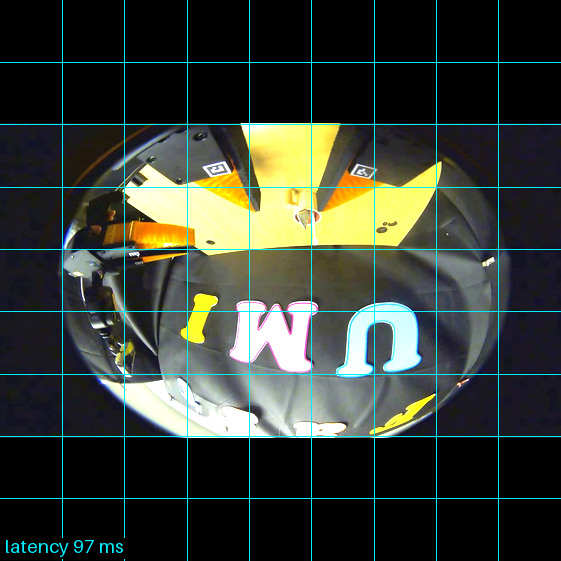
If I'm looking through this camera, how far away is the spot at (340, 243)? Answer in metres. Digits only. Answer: 0.669
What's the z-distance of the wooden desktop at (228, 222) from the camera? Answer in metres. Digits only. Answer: 0.568
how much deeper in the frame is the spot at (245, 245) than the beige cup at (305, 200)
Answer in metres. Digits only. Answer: 0.428
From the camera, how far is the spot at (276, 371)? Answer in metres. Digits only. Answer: 0.488
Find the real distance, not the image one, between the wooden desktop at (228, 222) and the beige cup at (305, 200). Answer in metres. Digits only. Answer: 0.363
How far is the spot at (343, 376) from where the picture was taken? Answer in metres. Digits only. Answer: 0.402
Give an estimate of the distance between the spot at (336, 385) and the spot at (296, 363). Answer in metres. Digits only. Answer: 0.188
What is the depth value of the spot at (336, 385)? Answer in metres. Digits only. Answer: 0.396
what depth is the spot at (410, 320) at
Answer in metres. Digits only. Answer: 0.384
